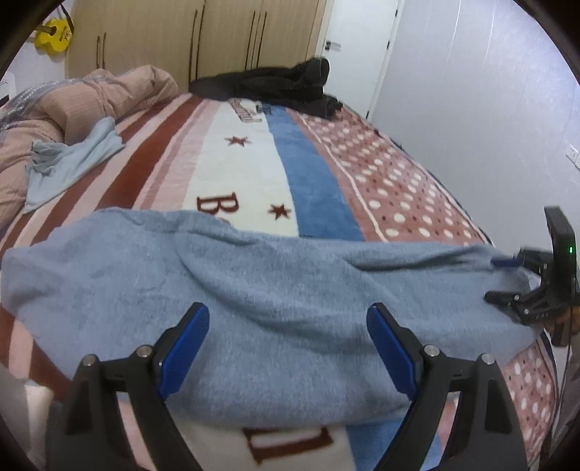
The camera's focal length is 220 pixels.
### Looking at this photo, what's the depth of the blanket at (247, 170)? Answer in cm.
approx. 32 cm

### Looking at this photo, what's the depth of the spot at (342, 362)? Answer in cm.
approx. 13 cm

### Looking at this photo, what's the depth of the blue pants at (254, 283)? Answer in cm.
approx. 16 cm

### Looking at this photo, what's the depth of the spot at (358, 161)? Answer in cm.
approx. 41 cm

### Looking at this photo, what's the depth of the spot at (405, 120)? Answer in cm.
approx. 176 cm

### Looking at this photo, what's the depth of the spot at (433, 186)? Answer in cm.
approx. 41 cm

